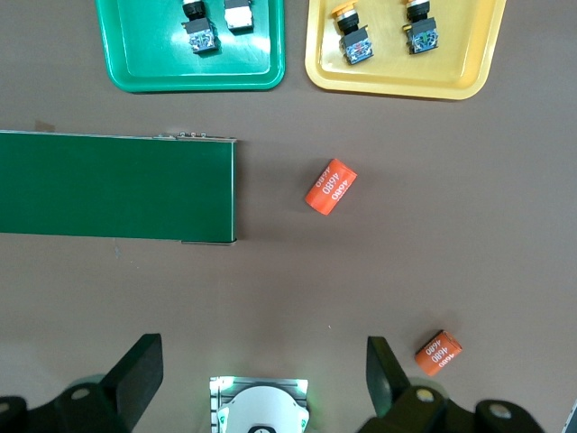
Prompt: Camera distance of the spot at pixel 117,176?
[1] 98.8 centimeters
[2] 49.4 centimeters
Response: 2

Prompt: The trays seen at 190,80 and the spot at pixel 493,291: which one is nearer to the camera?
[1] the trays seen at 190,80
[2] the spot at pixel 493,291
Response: 1

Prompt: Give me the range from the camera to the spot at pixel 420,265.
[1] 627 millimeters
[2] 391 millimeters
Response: 1

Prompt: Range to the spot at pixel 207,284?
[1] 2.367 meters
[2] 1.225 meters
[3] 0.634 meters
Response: 3

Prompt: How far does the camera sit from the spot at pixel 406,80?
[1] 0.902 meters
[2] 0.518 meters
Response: 2

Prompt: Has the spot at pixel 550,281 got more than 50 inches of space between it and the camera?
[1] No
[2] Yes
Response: 1

